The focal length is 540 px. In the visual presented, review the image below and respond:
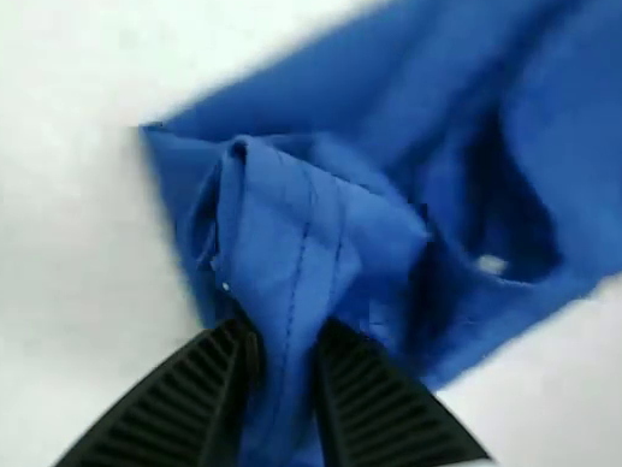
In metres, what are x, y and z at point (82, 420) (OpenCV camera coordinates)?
(-0.084, 0.069, 0.200)

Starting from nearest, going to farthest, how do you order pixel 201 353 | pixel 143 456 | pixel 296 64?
pixel 143 456, pixel 201 353, pixel 296 64

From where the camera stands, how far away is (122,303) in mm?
189

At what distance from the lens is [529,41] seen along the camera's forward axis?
15.7 cm

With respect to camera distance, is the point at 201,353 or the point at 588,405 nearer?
the point at 201,353

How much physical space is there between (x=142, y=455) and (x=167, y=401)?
0.50 inches

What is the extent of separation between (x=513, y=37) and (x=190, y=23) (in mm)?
95

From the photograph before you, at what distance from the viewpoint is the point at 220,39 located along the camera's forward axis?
168 mm

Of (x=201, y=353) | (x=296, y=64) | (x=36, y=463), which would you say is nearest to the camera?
(x=201, y=353)

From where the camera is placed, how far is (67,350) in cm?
19.4

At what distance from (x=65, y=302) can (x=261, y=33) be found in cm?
11.3

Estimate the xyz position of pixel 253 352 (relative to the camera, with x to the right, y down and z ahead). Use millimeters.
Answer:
(-13, 26, 118)

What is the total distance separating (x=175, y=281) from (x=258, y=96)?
6.9 cm

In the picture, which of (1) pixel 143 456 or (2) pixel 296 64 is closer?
(1) pixel 143 456

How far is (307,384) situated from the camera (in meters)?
0.121

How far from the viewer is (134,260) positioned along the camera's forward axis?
0.608 feet

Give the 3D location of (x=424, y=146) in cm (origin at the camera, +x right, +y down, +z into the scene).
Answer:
(3.4, -2.6, 16.4)

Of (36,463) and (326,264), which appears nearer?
(326,264)

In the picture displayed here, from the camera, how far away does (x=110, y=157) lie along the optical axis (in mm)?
177

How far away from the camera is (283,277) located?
118 millimetres

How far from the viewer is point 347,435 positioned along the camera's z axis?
89mm

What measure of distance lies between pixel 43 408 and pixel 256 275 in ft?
0.430

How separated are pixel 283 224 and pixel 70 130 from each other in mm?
96
